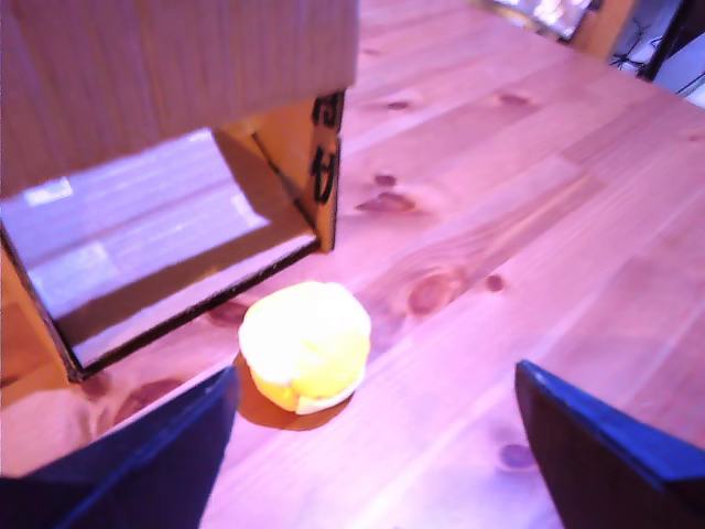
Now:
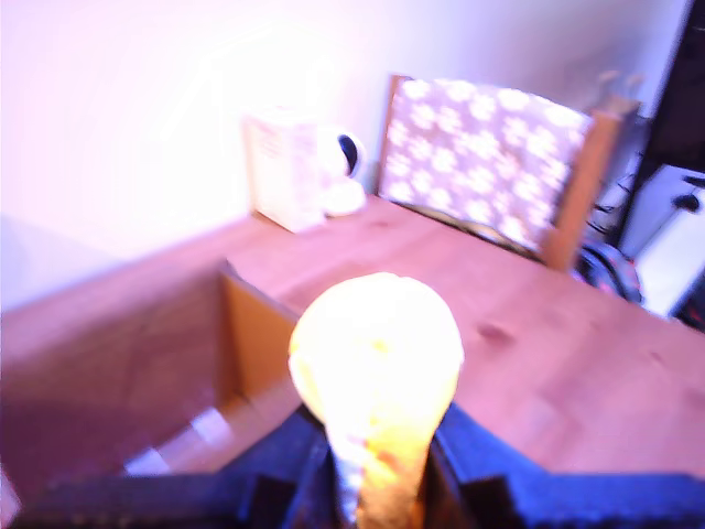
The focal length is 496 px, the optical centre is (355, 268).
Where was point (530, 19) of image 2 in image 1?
out of view
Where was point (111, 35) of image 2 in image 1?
out of view
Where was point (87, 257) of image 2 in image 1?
out of view
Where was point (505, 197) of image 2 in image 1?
out of view
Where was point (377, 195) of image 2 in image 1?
out of view
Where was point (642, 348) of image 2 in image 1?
[679, 130]
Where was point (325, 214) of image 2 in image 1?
out of view
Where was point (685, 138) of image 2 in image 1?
out of view
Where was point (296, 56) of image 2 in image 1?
out of view
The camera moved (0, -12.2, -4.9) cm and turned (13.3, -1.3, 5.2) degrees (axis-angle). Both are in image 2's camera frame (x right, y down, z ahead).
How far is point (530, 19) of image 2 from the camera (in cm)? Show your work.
Match in image 1: out of view, so can't triangulate
Depth by eye ≈ 97.9 cm
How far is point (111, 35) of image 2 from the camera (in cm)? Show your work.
Match in image 1: out of view, so can't triangulate
Depth by eye ≈ 49.6 cm
